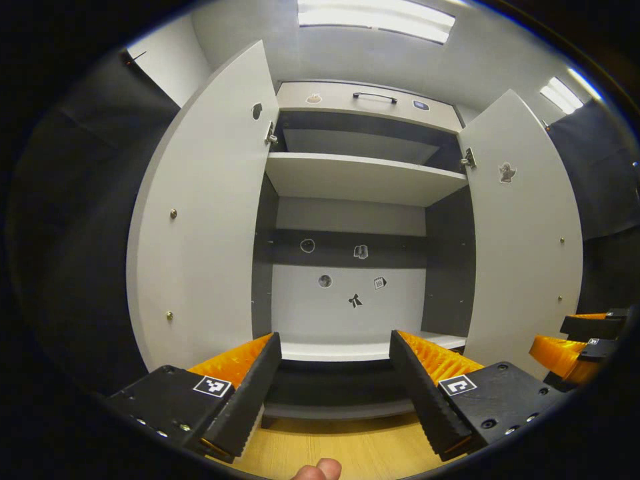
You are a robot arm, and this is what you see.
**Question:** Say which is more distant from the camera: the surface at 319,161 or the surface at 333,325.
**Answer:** The surface at 333,325

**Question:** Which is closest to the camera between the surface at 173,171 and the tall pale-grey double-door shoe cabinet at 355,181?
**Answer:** The surface at 173,171

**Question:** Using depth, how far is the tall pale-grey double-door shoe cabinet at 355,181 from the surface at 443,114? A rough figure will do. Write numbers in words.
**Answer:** Thirteen inches

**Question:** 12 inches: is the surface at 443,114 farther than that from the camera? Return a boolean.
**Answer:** True

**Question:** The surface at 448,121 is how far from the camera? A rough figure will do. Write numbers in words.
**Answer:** Fifteen inches

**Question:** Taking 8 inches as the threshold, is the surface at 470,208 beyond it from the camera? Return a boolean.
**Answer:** True

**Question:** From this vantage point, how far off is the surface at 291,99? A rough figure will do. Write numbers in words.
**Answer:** Fifteen inches

